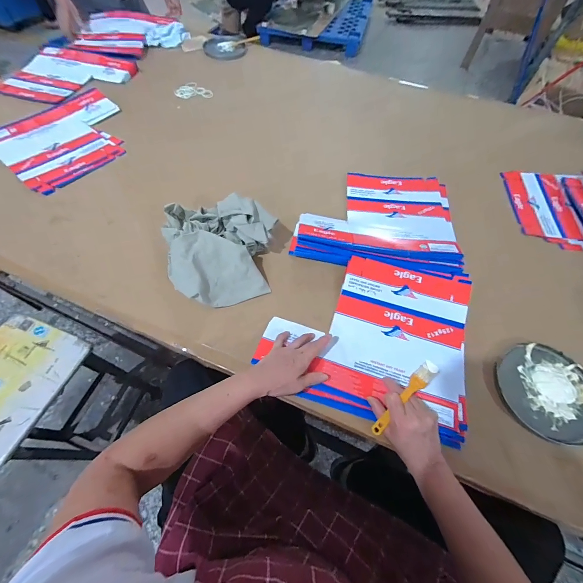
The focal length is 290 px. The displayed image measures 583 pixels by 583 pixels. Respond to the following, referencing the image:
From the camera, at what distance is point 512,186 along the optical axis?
2.547 feet

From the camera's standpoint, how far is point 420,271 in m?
0.59

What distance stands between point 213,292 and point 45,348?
45.8 cm

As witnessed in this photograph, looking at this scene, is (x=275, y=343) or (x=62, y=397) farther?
(x=62, y=397)

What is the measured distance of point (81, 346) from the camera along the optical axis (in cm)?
67.4

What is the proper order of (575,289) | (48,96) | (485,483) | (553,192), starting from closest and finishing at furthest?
(485,483) < (575,289) < (553,192) < (48,96)

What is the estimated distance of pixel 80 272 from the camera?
2.069 ft

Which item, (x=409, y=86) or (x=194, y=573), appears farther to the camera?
(x=409, y=86)

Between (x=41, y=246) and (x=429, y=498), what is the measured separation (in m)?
0.89

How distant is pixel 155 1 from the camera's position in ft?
4.39

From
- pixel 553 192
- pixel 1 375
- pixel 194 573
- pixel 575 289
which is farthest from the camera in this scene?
pixel 553 192

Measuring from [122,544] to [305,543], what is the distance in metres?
0.28

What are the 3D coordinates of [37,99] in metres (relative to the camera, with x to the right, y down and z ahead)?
(-0.808, -0.612, 0.917)

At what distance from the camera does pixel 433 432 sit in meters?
0.41

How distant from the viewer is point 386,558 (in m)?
0.41

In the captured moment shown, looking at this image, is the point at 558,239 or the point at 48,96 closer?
the point at 558,239

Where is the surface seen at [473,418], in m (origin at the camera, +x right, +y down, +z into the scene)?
(0.313, 0.218, 0.495)

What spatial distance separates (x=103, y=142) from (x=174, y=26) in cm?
69.9

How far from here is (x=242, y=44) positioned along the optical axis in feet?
3.88

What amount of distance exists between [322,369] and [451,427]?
0.22 meters

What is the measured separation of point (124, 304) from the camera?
0.58 m

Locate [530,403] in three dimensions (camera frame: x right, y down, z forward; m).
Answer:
(0.408, 0.191, 0.493)

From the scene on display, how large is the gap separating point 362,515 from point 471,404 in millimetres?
270
